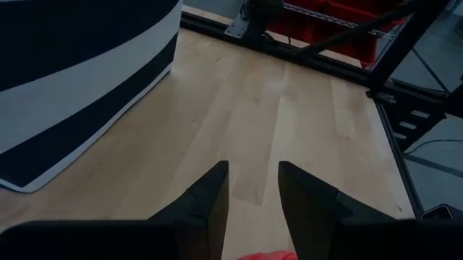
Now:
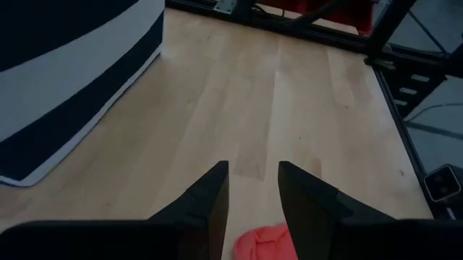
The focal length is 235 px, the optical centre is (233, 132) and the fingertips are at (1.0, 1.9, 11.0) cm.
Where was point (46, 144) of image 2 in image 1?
[52, 153]
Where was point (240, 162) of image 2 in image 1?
[240, 185]
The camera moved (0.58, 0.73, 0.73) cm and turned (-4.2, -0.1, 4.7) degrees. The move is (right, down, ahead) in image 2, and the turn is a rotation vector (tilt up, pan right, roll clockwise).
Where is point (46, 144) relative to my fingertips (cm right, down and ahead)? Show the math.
In image 1: (52, 153)
Lens distortion: small
Without the rotation = (52, 153) rotated by (4.2, 0.1, -4.7) degrees = (55, 150)
Shift in x = 55 - 46 = 9 px, too small to triangulate
Depth ≈ 25.9 cm
Right of the camera ≈ -20.9 cm
Down from the camera ≈ 1.4 cm
From the fingertips = (right, down, depth) - fingertips = (-20.9, 1.4, 25.9) - (1.0, 1.9, 11.0) = (-21.9, -0.5, 14.9) cm
Between the fingers? no
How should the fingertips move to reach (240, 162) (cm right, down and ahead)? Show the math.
In image 1: (240, 185)
Lens distortion: small
Without the rotation = (240, 185) rotated by (4.2, 0.1, -4.7) degrees = (244, 166)
Shift in x = 244 - 240 = 4 px, too small to triangulate
Depth ≈ 34.0 cm
Right of the camera = (x - centre x) · depth / focal length = (240 - 233) · 34.0 / 235 = 1.0 cm
Down from the camera = (y - centre y) · depth / focal length = (162 - 132) · 34.0 / 235 = 4.3 cm
From the fingertips = (right, down, depth) - fingertips = (1.0, 4.3, 34.0) - (1.0, 1.9, 11.0) = (0.0, 2.4, 23.0) cm
Between the fingers? no
